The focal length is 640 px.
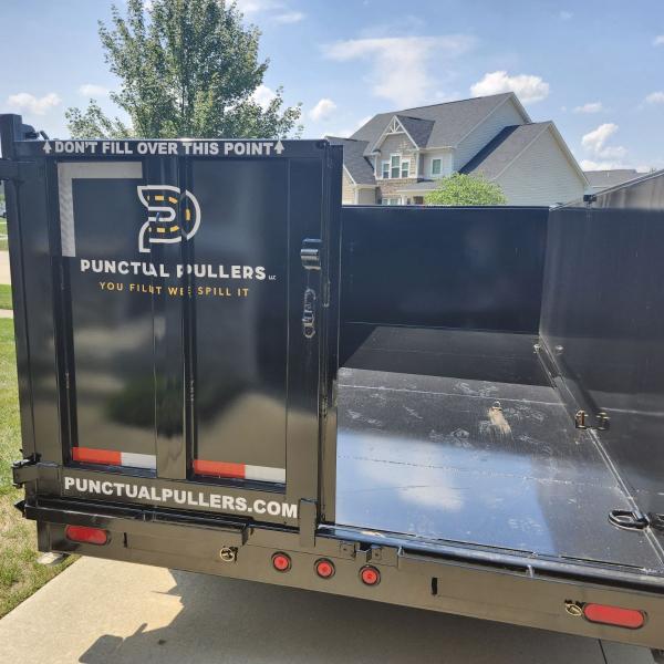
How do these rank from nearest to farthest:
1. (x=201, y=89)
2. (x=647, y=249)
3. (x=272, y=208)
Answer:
(x=272, y=208) < (x=647, y=249) < (x=201, y=89)

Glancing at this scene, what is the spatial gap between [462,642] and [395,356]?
121 inches

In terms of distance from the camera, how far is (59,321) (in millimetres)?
2646

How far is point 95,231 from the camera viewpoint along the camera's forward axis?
101 inches

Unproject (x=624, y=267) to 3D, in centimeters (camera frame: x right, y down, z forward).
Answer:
(155, -34, 339)

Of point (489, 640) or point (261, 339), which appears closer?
point (261, 339)

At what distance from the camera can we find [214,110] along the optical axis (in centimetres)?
1598

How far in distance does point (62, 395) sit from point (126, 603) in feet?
5.13

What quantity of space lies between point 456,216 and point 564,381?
9.90 feet

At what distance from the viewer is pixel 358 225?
779 cm

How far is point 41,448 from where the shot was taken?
2.77 metres

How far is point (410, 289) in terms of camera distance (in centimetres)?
767

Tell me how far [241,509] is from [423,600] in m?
0.79

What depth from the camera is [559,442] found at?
375cm

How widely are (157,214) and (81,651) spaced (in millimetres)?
2249

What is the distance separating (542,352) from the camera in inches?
254

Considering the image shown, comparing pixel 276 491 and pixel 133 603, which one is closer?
pixel 276 491

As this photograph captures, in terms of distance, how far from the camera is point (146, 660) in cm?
314

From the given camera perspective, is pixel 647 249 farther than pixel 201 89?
No

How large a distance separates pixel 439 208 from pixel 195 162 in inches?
215

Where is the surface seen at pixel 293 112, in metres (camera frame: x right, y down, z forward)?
(-1.05, -6.02, 17.58)

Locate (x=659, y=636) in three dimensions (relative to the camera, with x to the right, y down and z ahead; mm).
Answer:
(1148, 1071, 2252)

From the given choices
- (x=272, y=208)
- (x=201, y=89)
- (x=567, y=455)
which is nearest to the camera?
(x=272, y=208)
